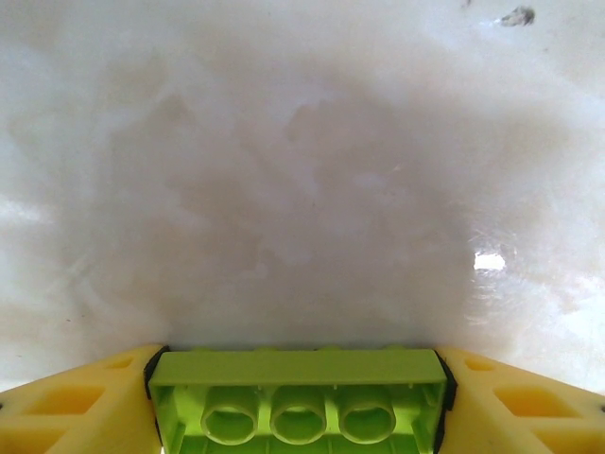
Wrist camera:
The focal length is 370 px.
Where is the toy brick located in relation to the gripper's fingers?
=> The toy brick is held between the two gripper fingers.
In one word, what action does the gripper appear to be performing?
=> Grasping
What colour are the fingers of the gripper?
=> Yellow-orange
If you measured straight from the spot at pixel (372, 75) to the spot at pixel (466, 360) with a ruler, what would you get?
=> 6.3cm
Camera-to-lime brick seen at (298, 416) range?
=> 8.4cm
Give me the range from the camera to the spot at pixel (159, 83).
=> 6.6cm
